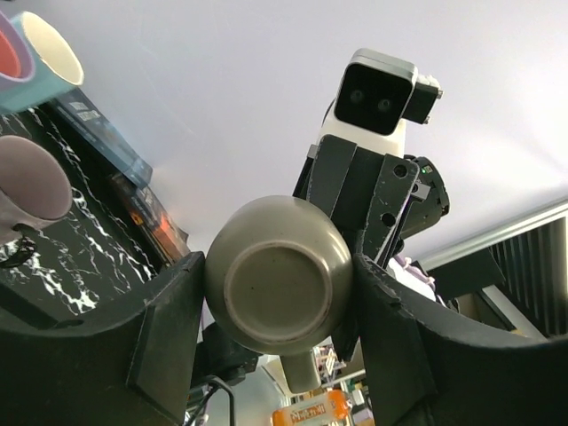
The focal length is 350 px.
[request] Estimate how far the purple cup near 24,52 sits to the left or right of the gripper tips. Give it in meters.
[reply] 0.244 m to the left
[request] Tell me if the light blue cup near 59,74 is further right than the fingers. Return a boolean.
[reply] false
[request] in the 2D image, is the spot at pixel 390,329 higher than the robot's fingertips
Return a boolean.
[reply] false
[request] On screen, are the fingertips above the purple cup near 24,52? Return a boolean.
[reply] false
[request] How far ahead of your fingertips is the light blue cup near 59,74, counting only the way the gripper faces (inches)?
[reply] 11.2 in
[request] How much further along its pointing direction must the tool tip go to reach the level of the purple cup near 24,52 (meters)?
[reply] 0.240 m
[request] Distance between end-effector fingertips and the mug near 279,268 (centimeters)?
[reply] 2.7 cm
